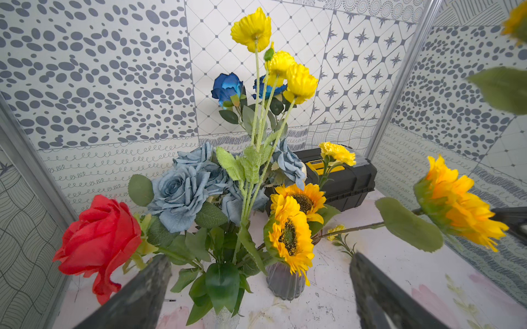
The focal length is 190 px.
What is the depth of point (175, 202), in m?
0.232
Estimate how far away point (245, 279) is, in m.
0.305
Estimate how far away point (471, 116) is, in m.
0.584
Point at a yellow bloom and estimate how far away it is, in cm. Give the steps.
Pixel: (251, 30)
Opposite edges: (238, 43), (270, 22)
Apparent size = √((270 − 238)² + (43 − 22)²) = 38 px
Actual size ≈ 5.4 cm
Depth = focal length × actual size ÷ apparent size = 190 × 5.4 ÷ 38 = 27.0 cm
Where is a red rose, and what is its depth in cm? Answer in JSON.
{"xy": [101, 240], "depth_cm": 14.9}
